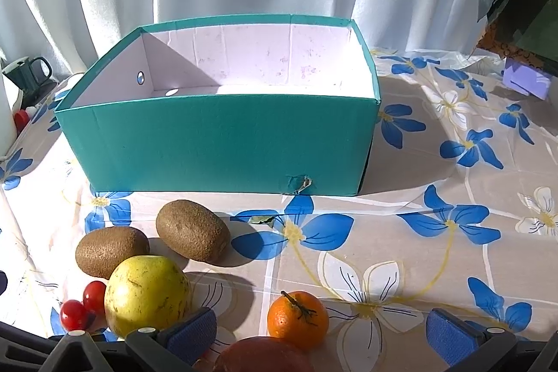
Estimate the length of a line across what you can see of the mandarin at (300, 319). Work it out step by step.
Actual size ≈ 4.1 cm
Edges: (270, 306), (327, 331)
Size in pixels = √((327 − 270)² + (331 − 306)²) = 62 px
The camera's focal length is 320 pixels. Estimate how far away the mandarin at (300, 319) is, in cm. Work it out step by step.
Depth = focal length × actual size ÷ size in pixels = 320 × 4.1 ÷ 62 = 21.2 cm
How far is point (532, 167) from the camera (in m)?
0.372
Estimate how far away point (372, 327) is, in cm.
23.5
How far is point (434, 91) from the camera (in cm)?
45.1
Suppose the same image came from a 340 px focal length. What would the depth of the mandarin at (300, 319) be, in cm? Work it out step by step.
Depth = focal length × actual size ÷ size in pixels = 340 × 4.1 ÷ 62 = 22.5 cm
